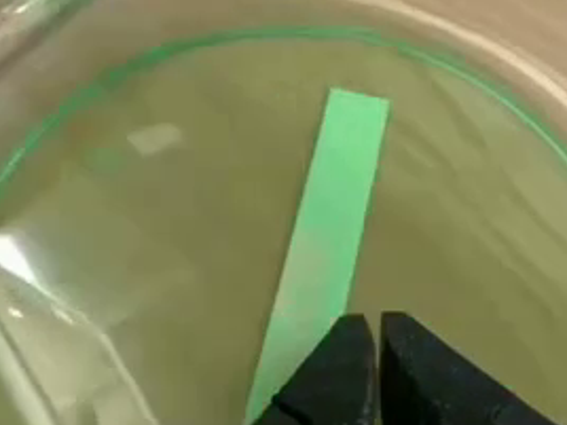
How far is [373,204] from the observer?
0.406 feet

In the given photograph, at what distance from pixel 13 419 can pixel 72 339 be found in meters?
0.015

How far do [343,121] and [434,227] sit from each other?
27 millimetres

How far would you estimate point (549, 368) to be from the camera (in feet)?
0.372

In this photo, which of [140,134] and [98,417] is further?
[140,134]

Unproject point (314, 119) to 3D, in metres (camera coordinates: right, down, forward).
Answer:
(0.006, -0.018, 0.132)

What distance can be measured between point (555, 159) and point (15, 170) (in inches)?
3.93

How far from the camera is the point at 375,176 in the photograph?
4.97 inches

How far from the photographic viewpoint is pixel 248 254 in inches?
4.72

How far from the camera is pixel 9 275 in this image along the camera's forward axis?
0.392 feet

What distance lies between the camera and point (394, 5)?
0.143m

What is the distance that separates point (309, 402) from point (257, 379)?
0.038 meters

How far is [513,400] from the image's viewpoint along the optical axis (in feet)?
0.241

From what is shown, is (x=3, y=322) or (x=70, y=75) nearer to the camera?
(x=3, y=322)

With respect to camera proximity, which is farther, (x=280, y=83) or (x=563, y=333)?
(x=280, y=83)

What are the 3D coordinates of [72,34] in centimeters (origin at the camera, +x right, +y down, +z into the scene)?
(-4.2, -3.6, 14.1)

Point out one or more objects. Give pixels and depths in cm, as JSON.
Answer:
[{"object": "plate", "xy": [159, 246], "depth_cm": 12.2}]

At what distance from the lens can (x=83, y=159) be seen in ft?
0.423
